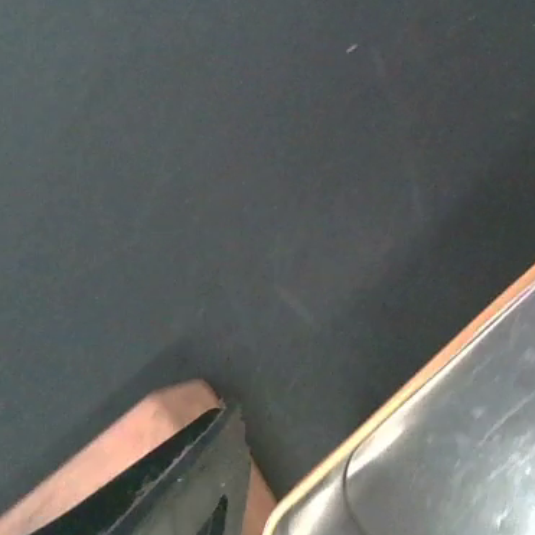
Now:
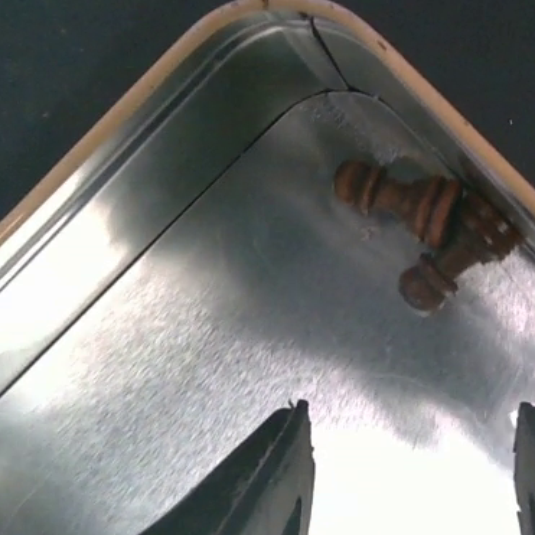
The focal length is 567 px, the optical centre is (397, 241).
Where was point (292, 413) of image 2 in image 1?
on the gripper
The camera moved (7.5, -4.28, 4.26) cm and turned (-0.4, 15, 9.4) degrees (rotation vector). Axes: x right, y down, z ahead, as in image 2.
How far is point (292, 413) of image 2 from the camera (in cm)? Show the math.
Match in image 1: it moves with the camera, so can't triangulate
Estimated depth: about 8.7 cm
